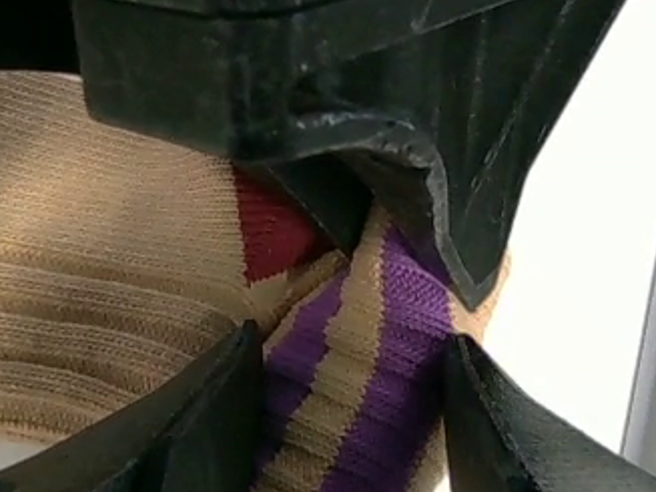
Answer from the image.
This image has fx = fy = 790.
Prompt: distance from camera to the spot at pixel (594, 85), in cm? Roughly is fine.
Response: Roughly 26 cm.

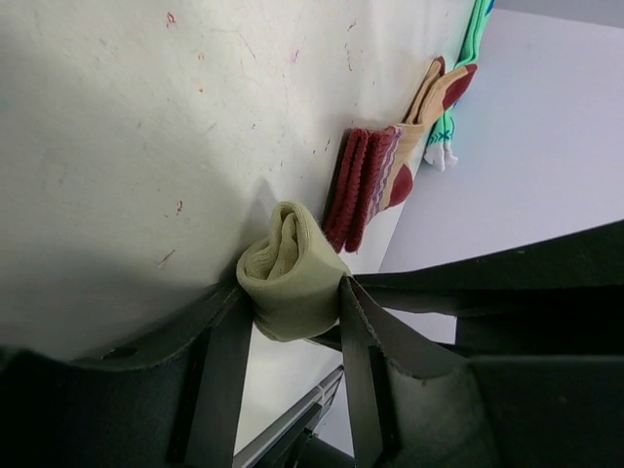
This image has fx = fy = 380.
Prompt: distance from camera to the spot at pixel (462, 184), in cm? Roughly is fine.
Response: Roughly 66 cm.

